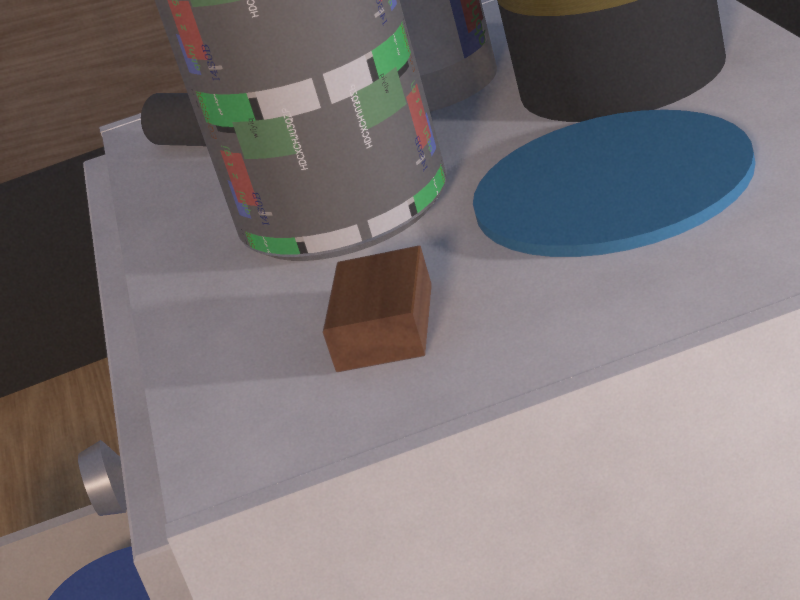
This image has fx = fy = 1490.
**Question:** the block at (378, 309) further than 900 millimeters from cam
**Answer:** no

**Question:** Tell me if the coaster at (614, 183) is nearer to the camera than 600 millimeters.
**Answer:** yes

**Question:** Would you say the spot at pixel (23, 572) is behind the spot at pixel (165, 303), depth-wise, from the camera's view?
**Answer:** yes

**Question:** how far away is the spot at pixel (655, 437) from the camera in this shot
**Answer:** 392 millimeters

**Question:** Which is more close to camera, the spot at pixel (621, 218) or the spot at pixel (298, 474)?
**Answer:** the spot at pixel (298, 474)

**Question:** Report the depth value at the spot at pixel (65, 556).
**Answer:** 712 millimeters

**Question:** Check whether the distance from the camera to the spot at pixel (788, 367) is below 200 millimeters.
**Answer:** no

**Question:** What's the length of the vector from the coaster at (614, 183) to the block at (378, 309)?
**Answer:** 98 millimeters

